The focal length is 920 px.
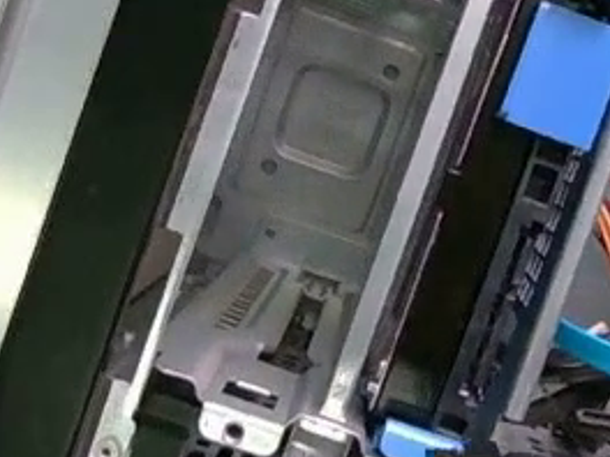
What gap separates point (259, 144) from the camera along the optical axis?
34.6 centimetres

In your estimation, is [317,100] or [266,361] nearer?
[266,361]

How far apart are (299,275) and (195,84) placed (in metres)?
0.169

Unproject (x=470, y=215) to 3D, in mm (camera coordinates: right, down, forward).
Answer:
(35, -3, 192)

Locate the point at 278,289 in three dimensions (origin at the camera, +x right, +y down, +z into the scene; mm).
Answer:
(-8, 19, 302)

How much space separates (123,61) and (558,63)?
86 millimetres

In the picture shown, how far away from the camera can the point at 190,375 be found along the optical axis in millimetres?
201

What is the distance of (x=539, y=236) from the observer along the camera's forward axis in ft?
0.647

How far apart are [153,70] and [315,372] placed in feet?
0.301

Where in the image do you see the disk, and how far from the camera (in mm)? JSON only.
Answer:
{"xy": [477, 255], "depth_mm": 193}

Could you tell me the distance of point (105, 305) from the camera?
0.594 feet

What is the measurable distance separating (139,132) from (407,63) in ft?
0.589

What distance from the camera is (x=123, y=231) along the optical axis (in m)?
0.179

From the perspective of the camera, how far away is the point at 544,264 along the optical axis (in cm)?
20.1

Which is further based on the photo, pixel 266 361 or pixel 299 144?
pixel 299 144

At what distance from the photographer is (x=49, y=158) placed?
0.361 metres

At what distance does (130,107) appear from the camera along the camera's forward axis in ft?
0.576

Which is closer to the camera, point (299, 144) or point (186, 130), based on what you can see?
point (186, 130)
